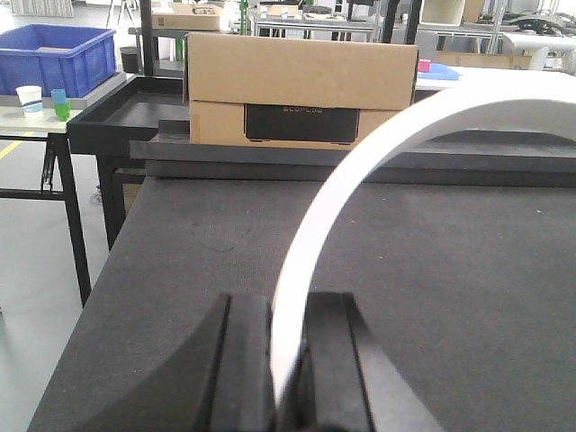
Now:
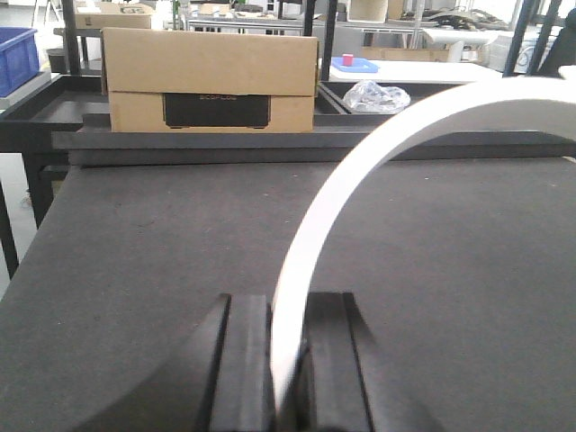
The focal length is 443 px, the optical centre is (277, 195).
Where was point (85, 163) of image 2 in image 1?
[161, 174]
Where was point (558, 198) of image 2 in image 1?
out of view
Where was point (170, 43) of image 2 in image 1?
[255, 51]
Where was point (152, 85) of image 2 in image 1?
[234, 95]
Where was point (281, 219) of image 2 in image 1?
[372, 252]
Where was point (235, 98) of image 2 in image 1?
[321, 111]
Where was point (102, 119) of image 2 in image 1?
[178, 126]
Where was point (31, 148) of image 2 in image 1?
[106, 150]
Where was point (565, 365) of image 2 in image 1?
out of view
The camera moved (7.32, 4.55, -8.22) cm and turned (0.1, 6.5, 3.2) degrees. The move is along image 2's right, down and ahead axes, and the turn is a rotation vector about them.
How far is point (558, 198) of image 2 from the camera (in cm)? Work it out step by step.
In image 1: out of view, so can't triangulate
Estimated depth ≈ 99.0 cm
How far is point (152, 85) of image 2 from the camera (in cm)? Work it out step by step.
In image 1: (234, 95)
Lens distortion: small
With the camera's turn undone = (234, 95) rotated by (-0.1, -6.5, -3.2) degrees = (177, 98)
Disparity in x = 177 - 152 = 25 px
Pixels from centre = 177 - 277 = -100 px
Depth = (focal length * move right - pixels from centre * move ahead) / disparity = (443 * 7.32 - (-100) * (-8.22)) / 25 = (3242.76 - 822) / 25 = 2420.76 / 25 = 96.8 cm
